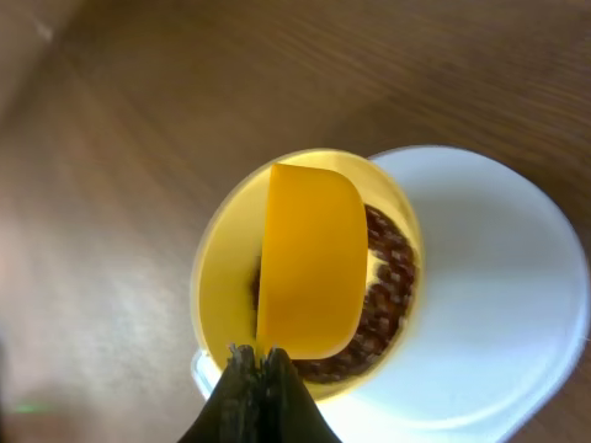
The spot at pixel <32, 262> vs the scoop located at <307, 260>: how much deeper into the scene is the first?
The spot at pixel <32, 262> is 358 mm farther back.
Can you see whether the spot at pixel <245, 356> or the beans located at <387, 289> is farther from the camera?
I'd go with the beans located at <387, 289>.
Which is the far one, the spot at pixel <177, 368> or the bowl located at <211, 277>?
The spot at pixel <177, 368>, I'd say.
